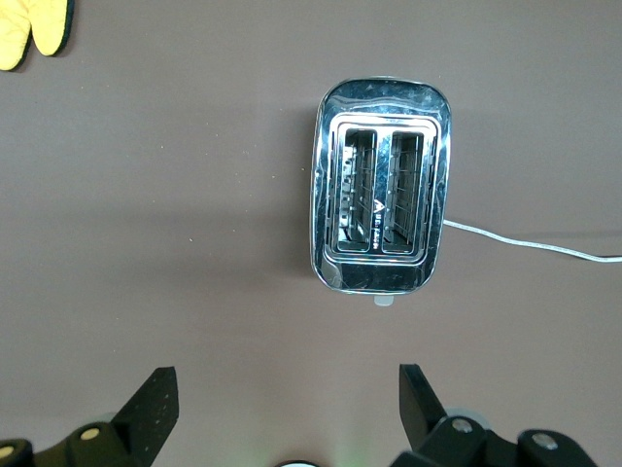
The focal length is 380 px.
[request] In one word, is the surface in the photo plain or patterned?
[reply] Plain
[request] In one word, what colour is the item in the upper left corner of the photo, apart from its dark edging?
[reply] Yellow
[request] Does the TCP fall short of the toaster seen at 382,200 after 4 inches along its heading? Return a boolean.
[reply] true
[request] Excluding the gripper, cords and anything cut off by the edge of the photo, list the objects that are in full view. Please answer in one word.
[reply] Toaster
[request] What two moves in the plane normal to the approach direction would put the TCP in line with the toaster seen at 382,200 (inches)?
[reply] right by 3.6 inches / up by 2.7 inches
